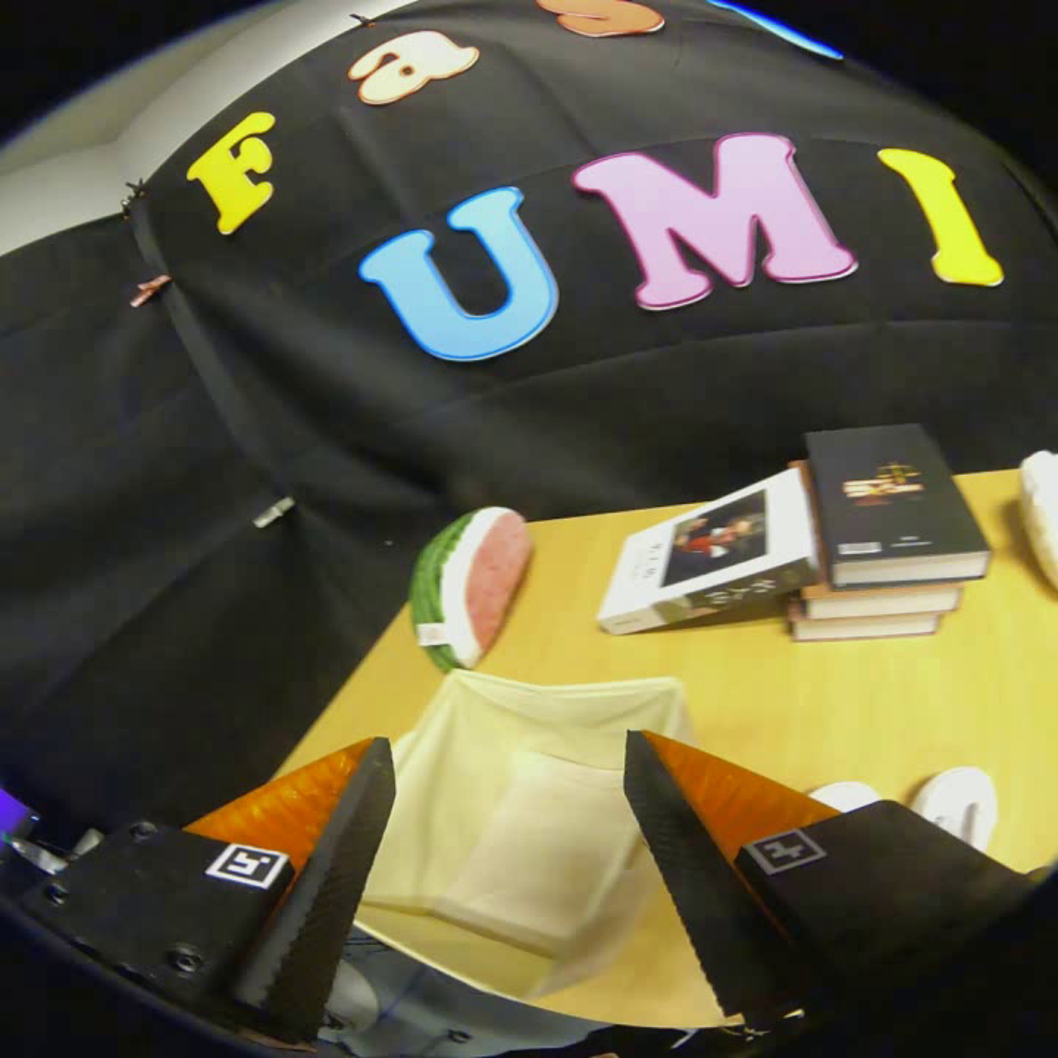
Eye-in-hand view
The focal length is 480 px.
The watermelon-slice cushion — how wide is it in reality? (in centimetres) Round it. about 14cm
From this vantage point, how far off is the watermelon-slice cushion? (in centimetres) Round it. about 61cm
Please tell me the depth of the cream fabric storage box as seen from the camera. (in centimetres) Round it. about 40cm
